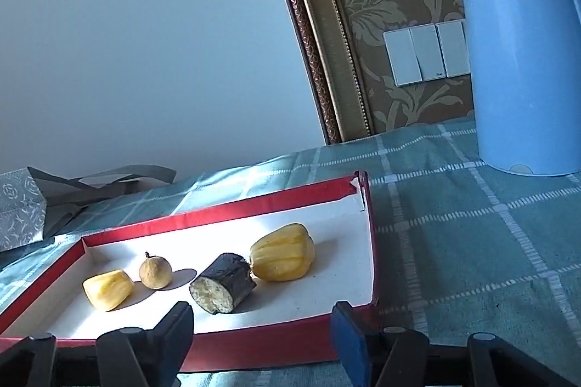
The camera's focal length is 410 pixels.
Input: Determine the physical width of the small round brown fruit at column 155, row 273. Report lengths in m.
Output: Approximately 0.029 m.
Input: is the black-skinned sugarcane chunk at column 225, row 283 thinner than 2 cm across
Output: No.
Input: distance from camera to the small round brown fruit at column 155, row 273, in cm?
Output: Approximately 33.3 cm.
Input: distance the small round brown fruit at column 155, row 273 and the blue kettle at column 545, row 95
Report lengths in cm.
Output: Approximately 38.3 cm.
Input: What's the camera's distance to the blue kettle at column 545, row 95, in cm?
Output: Approximately 29.9 cm.
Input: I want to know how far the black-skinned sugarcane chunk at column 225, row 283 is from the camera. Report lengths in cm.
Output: Approximately 27.1 cm.
